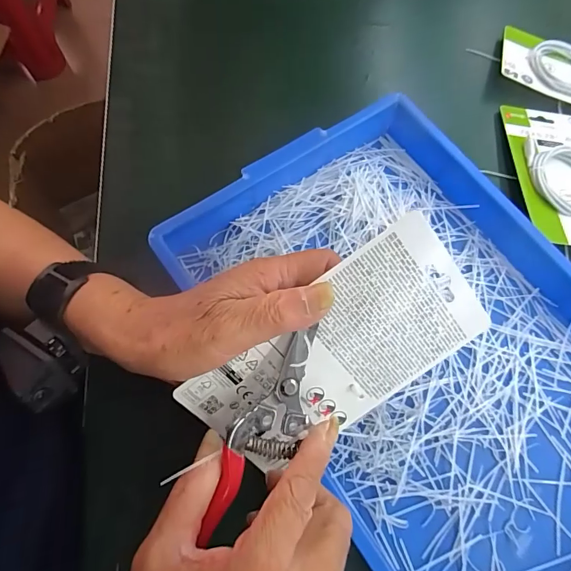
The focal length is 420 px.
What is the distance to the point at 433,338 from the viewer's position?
26.8 cm

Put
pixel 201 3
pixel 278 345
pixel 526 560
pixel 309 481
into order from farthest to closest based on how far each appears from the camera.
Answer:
pixel 201 3
pixel 526 560
pixel 278 345
pixel 309 481

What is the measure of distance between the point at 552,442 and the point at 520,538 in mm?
77

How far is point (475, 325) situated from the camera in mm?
267

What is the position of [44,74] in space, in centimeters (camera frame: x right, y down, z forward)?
(-82.0, -72.2, 138.8)

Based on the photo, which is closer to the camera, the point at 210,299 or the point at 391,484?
the point at 210,299

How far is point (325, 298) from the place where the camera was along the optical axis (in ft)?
0.747

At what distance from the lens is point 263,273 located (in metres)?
0.246

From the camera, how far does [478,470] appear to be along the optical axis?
0.341 m

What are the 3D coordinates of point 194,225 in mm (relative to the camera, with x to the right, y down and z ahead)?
(-78, -52, 357)

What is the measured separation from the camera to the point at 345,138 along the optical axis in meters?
0.399

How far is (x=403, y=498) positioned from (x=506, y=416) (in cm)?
10.8

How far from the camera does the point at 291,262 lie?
25.2 cm

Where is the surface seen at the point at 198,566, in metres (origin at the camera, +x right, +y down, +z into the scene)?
(-0.041, 0.130, 0.211)

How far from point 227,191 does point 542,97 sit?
0.377 metres

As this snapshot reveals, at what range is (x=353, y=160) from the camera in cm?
41.7

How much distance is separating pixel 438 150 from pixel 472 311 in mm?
208

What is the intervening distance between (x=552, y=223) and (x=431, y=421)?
0.228 meters

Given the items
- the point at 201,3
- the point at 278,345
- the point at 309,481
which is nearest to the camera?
the point at 309,481

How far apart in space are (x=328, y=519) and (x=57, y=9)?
5.810 ft

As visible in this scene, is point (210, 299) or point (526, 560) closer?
point (210, 299)

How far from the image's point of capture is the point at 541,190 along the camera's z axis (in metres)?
0.409

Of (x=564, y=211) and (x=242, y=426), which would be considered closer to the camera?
(x=242, y=426)
